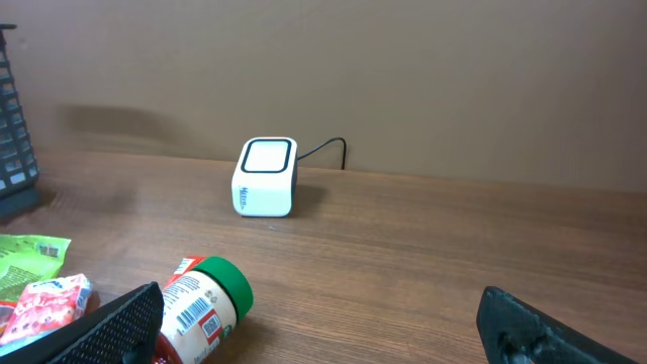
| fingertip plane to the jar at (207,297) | 13.0 centimeters |
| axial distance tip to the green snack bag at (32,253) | 22.8 centimeters |
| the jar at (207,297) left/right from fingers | 9.2 centimeters left |
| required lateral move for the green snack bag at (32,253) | Left |
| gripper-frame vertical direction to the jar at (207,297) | Down |
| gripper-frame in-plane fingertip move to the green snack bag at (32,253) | 32.9 centimeters left, 15.7 centimeters down |
